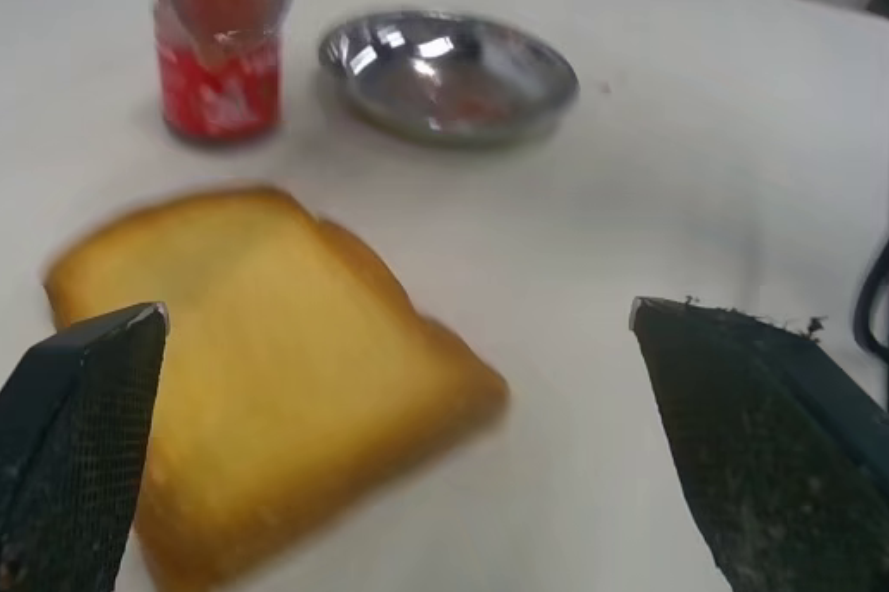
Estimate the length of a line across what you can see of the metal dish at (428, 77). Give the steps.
Real size ~ 13.7 cm
Edges: (322, 68), (578, 91)
Size in the image = sqrt((578 - 322)**2 + (91 - 68)**2) = 257 px
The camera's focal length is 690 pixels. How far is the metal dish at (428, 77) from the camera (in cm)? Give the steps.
Distance from the camera = focal length * real size / size in the image = 690 * 13.7 / 257 = 36.8 cm
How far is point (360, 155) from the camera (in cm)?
34.5
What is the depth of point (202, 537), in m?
0.174
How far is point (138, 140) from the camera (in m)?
0.331
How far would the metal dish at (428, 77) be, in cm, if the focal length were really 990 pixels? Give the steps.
Distance from the camera = focal length * real size / size in the image = 990 * 13.7 / 257 = 52.8 cm
